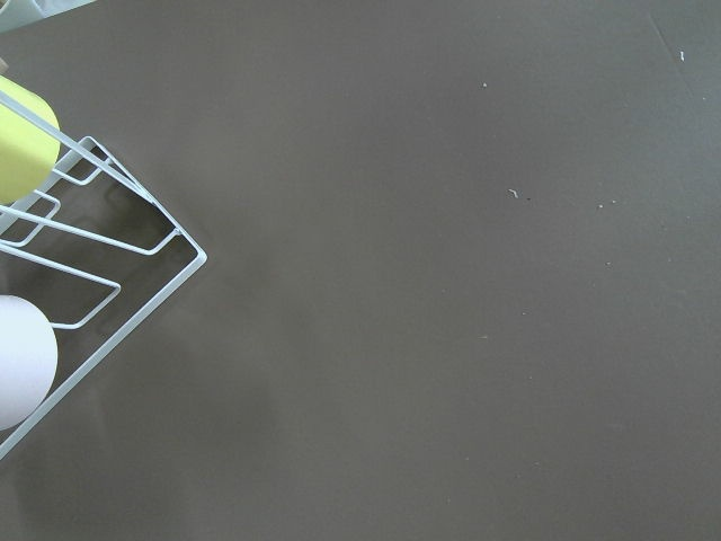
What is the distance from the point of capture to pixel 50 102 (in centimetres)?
42.3

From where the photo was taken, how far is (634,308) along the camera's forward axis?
0.362 metres

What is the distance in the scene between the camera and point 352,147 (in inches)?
15.66

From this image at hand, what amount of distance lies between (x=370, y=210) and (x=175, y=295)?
15.8 cm

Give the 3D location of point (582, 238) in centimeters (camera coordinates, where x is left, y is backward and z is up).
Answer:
(-15.8, -37.3, 2.5)

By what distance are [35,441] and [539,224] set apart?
15.59 inches

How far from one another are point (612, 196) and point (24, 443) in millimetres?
461

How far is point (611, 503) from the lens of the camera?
342mm

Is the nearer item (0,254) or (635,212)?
(635,212)

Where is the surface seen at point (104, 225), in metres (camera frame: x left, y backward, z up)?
(0.196, -0.400, 0.036)

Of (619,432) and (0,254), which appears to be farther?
(0,254)

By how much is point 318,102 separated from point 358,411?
0.235 m

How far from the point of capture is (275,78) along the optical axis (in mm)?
412

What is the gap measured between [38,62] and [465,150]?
356mm

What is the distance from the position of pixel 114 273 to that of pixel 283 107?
18.0 cm

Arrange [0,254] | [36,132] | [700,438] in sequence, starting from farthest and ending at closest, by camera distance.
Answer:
[0,254] > [700,438] > [36,132]

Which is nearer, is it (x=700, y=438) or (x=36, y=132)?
(x=36, y=132)

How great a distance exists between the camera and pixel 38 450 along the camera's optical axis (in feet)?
1.236

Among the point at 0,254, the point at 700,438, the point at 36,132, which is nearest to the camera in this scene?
the point at 36,132

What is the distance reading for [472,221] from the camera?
381mm

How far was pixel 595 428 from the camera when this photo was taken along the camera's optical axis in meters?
0.351

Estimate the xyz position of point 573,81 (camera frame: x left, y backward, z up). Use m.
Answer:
(-0.160, -0.394, 0.144)

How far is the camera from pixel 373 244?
0.384 meters
